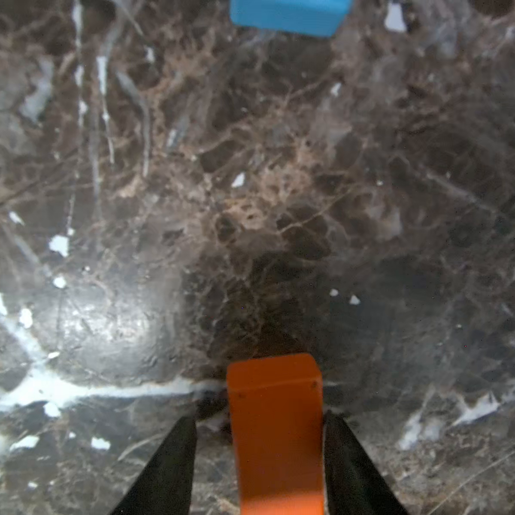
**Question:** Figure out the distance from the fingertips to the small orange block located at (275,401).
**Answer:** 1.4 centimeters

